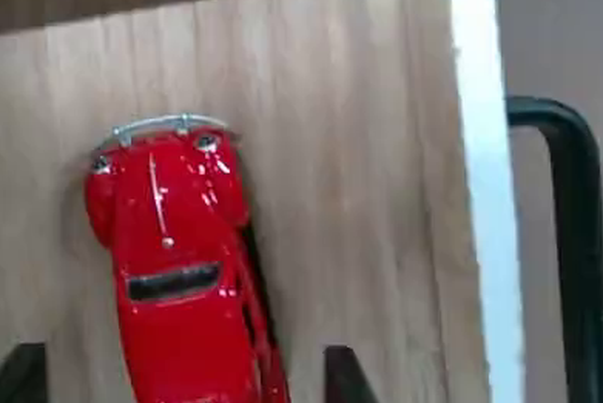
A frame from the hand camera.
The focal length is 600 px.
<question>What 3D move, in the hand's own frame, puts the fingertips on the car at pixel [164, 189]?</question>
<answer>0.3 in to the left; 1.7 in up; 0.9 in forward</answer>
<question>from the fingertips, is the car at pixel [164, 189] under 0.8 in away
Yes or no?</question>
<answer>No</answer>
